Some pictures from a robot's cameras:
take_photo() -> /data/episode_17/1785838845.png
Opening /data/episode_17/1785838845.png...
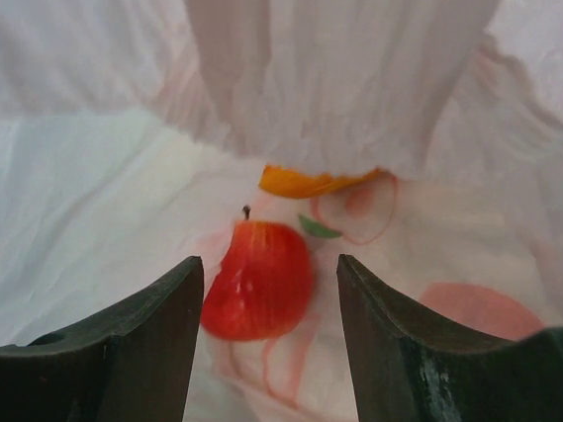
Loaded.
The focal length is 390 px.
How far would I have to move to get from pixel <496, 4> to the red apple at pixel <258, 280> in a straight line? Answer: 195 millimeters
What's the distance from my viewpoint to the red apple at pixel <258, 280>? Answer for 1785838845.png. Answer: 209 millimeters
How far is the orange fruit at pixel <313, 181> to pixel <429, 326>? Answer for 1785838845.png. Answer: 162 millimeters
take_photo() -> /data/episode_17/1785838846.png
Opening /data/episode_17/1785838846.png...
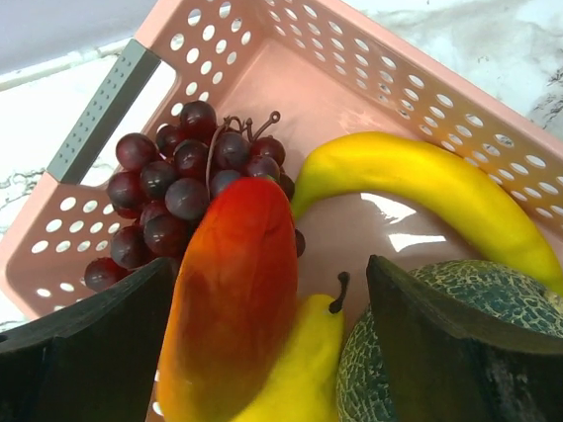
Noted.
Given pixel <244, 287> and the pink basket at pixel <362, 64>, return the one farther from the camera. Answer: the pink basket at pixel <362, 64>
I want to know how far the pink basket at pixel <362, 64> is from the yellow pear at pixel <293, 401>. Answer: 164 millimeters
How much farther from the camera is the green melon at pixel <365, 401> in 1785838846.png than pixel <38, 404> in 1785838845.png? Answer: 94 millimeters
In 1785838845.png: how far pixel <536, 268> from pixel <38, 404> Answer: 204 millimeters
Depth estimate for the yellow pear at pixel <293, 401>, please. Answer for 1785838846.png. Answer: 177 millimeters
